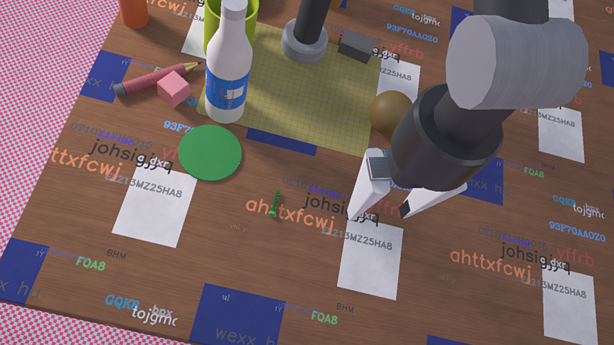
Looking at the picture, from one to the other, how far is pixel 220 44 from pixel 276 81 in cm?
20.5

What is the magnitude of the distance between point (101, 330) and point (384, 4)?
1104mm

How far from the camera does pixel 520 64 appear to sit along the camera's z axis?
0.293 meters

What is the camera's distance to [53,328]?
4.408 ft

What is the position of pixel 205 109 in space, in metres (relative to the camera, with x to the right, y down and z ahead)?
(-0.155, -0.097, 0.774)

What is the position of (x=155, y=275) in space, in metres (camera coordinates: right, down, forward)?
(-0.198, 0.135, 0.662)

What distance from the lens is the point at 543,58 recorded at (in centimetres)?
29.6

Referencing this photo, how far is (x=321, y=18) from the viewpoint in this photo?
0.774 m

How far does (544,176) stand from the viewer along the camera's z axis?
0.853 m

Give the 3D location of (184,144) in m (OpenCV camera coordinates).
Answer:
(-0.180, -0.041, 0.744)

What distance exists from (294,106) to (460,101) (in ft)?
1.652

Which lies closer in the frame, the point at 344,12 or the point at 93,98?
the point at 93,98

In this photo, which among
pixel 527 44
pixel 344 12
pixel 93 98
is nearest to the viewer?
pixel 527 44

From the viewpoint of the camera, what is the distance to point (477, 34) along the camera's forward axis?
1.005ft

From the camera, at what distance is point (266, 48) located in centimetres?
85.0

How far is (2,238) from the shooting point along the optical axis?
141.2 cm

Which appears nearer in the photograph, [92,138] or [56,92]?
[92,138]

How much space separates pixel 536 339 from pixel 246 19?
623mm

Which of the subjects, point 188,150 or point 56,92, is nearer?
point 188,150

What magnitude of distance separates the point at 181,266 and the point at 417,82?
50.6cm

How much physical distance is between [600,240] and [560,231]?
2.79 inches

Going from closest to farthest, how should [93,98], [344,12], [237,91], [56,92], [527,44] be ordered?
1. [527,44]
2. [237,91]
3. [93,98]
4. [344,12]
5. [56,92]

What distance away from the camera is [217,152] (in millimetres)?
749
